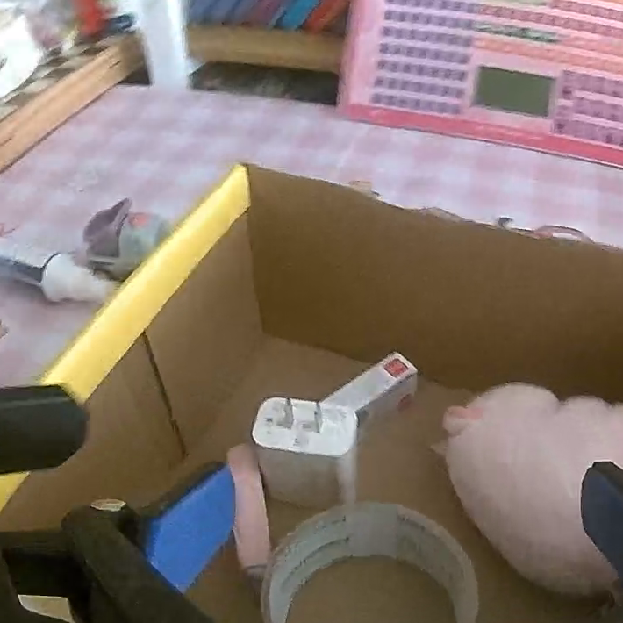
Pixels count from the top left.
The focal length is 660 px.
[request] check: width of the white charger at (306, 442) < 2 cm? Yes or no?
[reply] no
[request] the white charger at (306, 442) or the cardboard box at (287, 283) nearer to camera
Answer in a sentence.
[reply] The white charger is closest.
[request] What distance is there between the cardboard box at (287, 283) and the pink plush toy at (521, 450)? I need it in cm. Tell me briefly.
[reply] Estimated: 16.1 cm.
